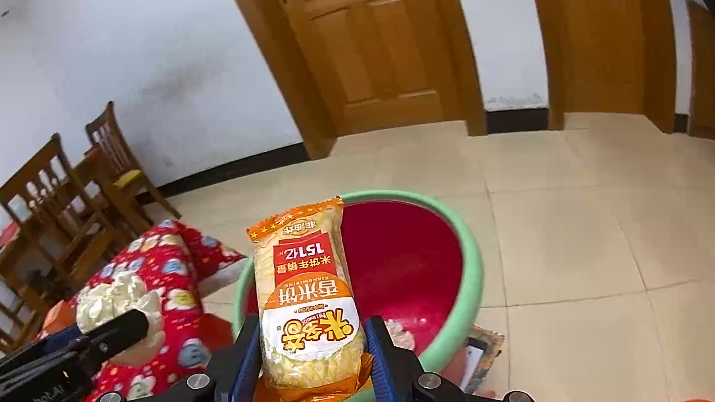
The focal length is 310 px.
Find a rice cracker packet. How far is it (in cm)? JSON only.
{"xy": [317, 364], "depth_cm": 9.6}
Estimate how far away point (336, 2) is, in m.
1.19
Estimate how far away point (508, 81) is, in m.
1.05
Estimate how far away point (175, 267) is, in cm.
35.7
